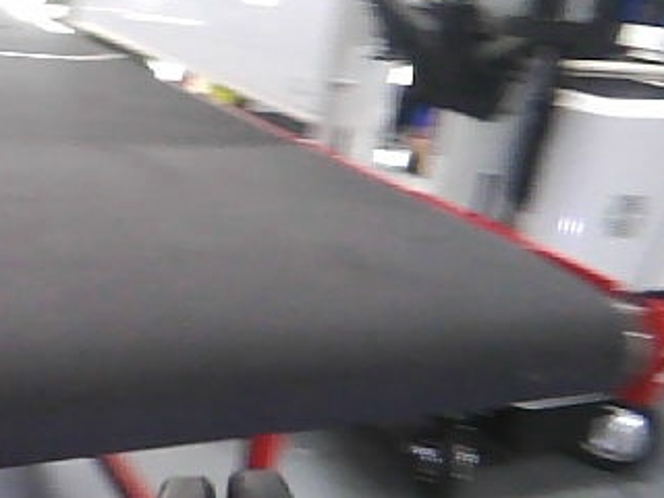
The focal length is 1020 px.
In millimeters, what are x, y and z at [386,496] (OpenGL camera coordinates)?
(111, -502, -2082)

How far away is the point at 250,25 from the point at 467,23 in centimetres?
48.7

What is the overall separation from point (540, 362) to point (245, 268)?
25.1cm

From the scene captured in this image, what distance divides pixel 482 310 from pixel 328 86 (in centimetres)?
63.4

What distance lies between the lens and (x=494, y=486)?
2.20 metres

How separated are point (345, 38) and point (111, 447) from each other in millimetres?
864

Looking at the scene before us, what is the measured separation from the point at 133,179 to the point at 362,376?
0.42 m

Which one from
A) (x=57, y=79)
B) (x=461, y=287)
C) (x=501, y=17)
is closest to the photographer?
(x=461, y=287)

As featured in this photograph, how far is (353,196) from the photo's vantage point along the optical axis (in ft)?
3.74

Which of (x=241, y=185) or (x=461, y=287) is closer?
(x=461, y=287)

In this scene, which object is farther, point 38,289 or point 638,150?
point 638,150

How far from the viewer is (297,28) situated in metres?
1.51

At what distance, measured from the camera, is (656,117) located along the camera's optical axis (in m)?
2.09

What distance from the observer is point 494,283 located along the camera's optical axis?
91.4 cm

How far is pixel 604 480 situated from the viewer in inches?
91.31

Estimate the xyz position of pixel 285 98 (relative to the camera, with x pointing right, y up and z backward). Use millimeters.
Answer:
(-69, 225, -1543)

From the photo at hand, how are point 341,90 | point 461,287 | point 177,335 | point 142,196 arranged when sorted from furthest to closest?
point 341,90 → point 142,196 → point 461,287 → point 177,335

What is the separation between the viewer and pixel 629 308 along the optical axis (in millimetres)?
947

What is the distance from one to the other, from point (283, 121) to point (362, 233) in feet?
1.95

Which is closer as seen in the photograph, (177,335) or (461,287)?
(177,335)

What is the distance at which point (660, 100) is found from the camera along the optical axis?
2194 millimetres

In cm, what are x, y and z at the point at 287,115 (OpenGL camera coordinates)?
(-6.6, 20.0, -154.3)

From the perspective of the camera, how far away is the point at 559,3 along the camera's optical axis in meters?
1.80
